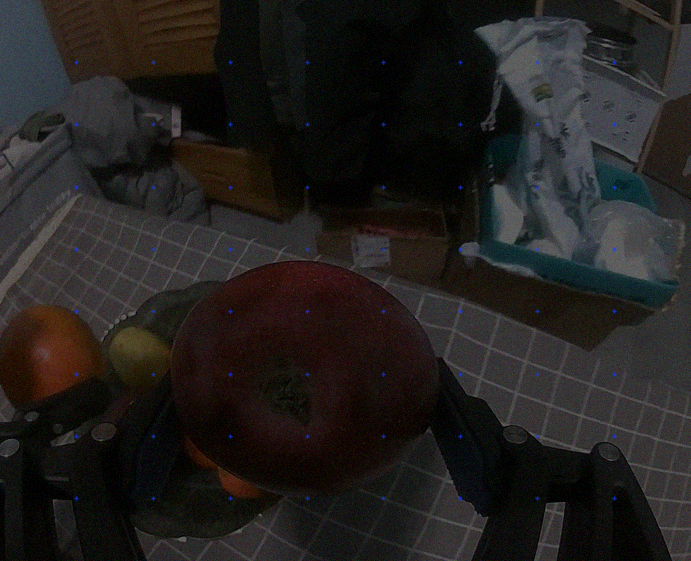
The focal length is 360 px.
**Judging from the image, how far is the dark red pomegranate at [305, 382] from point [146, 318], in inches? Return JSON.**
{"answer_in": 12.2}

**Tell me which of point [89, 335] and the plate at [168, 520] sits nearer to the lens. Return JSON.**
{"answer": "point [89, 335]"}

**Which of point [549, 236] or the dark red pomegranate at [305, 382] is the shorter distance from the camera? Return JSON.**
{"answer": "dark red pomegranate at [305, 382]"}

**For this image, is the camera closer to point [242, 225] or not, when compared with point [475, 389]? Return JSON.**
{"answer": false}

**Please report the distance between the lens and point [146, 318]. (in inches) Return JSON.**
{"answer_in": 12.5}

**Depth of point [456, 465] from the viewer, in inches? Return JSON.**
{"answer_in": 3.2}

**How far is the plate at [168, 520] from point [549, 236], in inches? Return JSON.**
{"answer_in": 22.7}

